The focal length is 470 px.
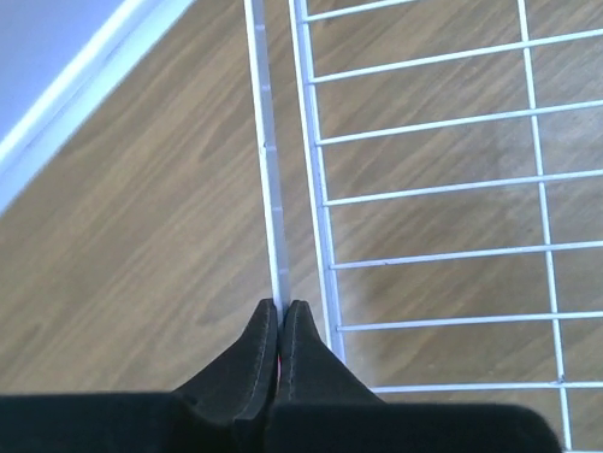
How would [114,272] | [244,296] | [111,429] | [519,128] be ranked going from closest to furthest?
[111,429] → [519,128] → [244,296] → [114,272]

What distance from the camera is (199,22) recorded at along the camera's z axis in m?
0.271

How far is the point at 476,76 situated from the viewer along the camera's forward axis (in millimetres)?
232

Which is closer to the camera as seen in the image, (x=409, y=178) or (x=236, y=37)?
(x=409, y=178)

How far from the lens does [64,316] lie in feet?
0.944

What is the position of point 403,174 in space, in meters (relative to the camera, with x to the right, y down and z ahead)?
(0.052, -0.026, 0.239)

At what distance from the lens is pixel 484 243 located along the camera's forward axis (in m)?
0.228

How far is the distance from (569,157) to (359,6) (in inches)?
5.00

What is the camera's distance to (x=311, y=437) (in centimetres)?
3.1

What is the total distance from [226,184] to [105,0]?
0.424ft

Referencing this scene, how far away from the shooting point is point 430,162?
23.6cm

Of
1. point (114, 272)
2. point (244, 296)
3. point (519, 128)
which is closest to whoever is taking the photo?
point (519, 128)

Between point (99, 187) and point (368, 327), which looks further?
point (99, 187)

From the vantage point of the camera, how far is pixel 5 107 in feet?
0.950

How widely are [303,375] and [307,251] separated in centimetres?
16.5

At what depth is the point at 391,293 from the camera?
0.782 ft

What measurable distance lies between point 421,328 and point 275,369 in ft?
0.516

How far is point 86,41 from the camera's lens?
0.948 ft

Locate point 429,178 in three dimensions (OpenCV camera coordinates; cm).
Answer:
(6.4, -2.4, 23.6)

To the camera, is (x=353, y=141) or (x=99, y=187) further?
(x=99, y=187)

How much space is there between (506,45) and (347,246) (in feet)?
0.405

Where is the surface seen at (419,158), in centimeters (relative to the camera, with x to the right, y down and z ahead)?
(5.9, -3.4, 23.7)

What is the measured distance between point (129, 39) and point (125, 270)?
137 millimetres
